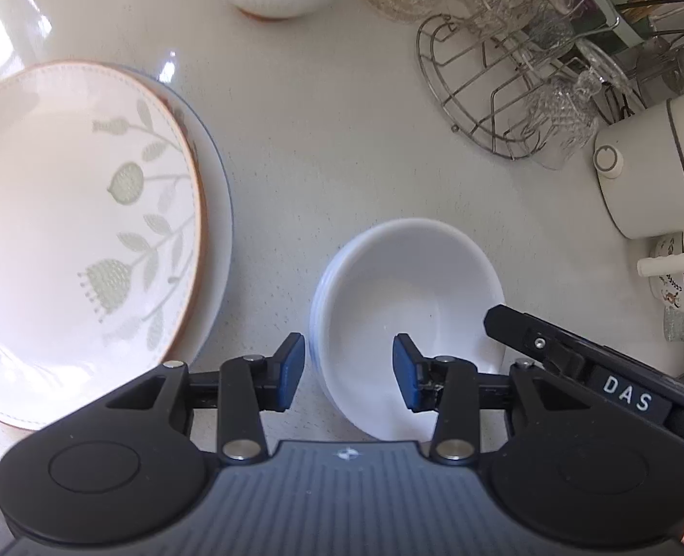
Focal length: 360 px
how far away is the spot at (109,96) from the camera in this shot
Around 14 centimetres.
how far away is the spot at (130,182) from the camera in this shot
Around 16 centimetres.
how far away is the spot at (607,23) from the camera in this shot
Around 25 centimetres.
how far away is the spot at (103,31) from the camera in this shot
Around 17 centimetres.
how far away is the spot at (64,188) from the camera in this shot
Around 15 centimetres.
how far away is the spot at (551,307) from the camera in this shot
Around 31 centimetres.
